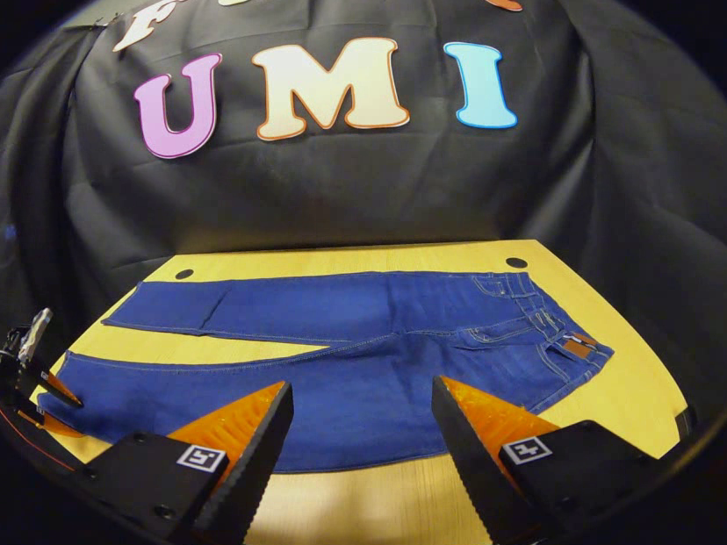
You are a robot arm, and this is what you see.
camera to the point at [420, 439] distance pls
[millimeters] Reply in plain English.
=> The point at [420, 439] sits 249 millimeters from the camera.
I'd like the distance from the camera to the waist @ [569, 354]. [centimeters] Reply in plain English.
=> The distance from the camera to the waist @ [569, 354] is 32.7 centimeters.
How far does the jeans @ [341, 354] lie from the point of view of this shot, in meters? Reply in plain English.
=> The z-distance from the camera to the jeans @ [341, 354] is 0.376 meters.
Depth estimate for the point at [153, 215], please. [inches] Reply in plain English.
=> From where the picture was taken, the point at [153, 215] is about 23.1 inches away.
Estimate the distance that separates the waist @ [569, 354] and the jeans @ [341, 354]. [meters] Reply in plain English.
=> Between the waist @ [569, 354] and the jeans @ [341, 354], the distance is 0.348 meters.
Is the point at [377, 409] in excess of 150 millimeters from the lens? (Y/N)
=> Y
